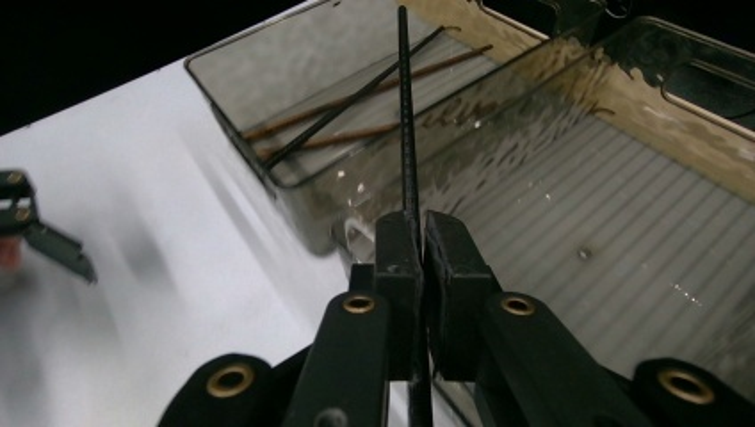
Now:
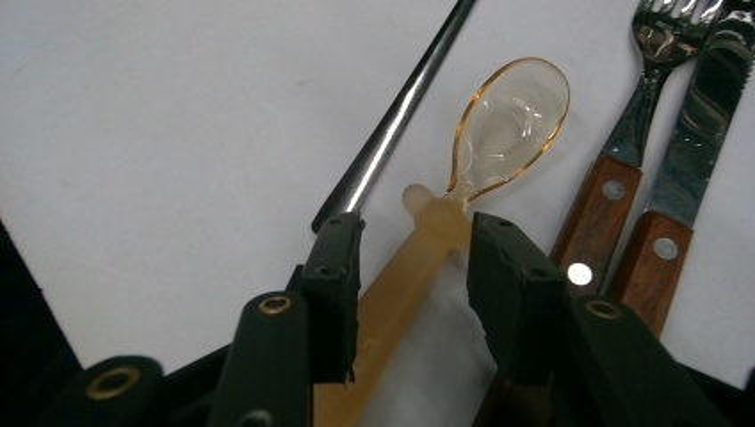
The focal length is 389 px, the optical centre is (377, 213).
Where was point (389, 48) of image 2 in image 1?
out of view
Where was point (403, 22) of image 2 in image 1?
out of view
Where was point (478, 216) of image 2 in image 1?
on the gripper
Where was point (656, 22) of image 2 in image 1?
out of view
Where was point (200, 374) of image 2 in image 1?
on the gripper
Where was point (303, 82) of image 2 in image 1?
out of view
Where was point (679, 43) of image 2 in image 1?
out of view
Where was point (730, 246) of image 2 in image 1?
out of view
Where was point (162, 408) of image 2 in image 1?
on the gripper
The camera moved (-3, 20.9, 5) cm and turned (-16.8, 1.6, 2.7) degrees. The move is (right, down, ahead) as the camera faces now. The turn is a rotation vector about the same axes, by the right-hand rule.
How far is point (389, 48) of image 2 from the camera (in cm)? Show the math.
In image 1: out of view, so can't triangulate
Depth by eye ≈ 13.9 cm
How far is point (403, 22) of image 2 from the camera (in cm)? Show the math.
In image 1: out of view, so can't triangulate
Depth by eye ≈ 14.2 cm
